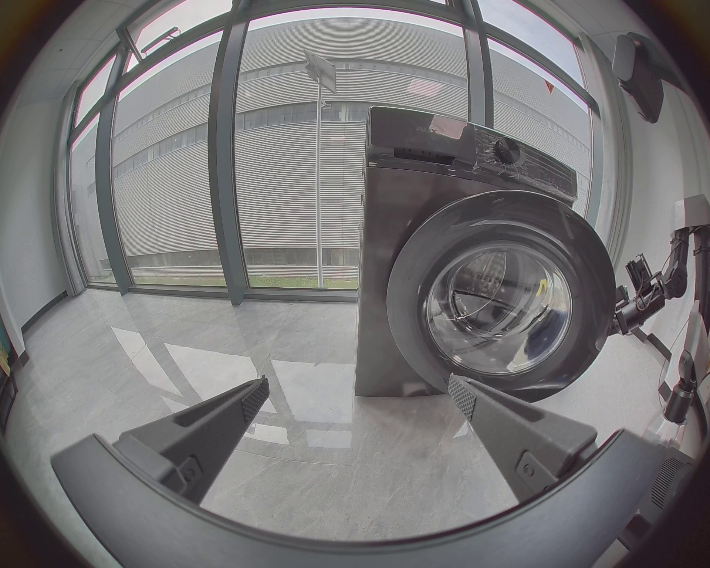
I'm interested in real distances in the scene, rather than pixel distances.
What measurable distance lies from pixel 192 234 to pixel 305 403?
1328 millimetres

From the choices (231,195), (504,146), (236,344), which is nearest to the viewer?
(504,146)

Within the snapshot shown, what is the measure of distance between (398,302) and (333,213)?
83.1 cm

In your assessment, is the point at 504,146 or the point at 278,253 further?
the point at 278,253

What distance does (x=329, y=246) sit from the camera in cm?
116.6

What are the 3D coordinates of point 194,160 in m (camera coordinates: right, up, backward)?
(-1.028, 0.791, -0.873)

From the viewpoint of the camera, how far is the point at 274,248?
1.17 m

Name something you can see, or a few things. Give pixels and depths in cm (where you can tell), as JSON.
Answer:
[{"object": "ribbed building", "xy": [171, 171]}, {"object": "lamp post", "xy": [318, 185], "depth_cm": 100.9}]

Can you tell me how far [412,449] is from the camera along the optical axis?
0.46 meters

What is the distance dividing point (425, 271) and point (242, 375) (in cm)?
79.6

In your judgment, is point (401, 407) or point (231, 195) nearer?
point (401, 407)

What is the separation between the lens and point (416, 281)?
40.2cm

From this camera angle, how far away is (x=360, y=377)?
57.7 centimetres

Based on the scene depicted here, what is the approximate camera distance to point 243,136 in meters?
0.86

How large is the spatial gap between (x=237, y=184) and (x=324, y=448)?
1.37 metres

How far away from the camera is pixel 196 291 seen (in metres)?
1.21

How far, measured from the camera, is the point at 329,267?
1.23 meters

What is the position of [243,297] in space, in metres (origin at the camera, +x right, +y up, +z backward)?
(-0.768, -0.094, -1.222)
